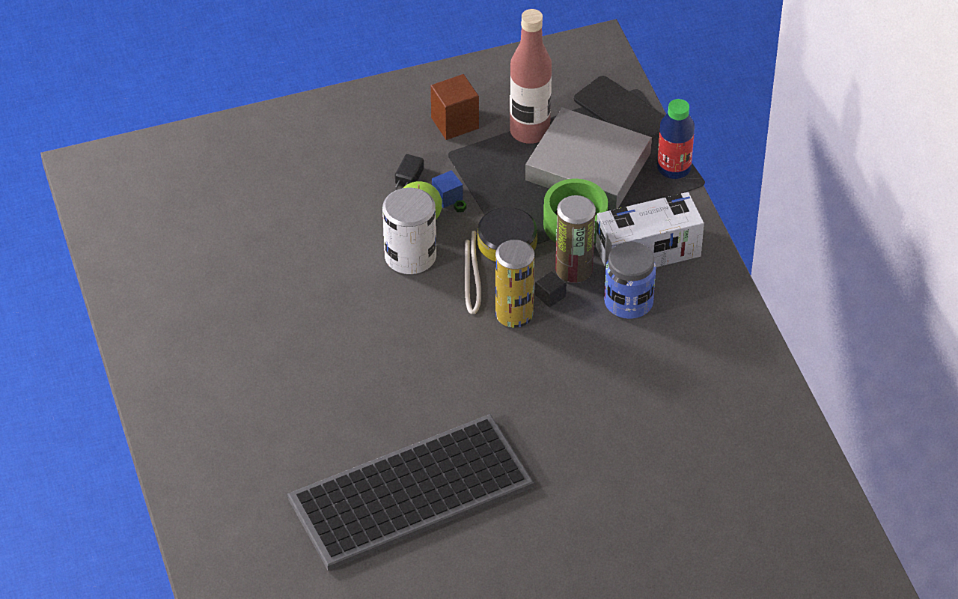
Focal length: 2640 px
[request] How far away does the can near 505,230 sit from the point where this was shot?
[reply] 3.77m
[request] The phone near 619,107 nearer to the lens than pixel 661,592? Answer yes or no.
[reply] no
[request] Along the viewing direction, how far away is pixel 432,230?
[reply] 3.72m
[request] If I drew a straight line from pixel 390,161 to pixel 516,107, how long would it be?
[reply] 0.20m
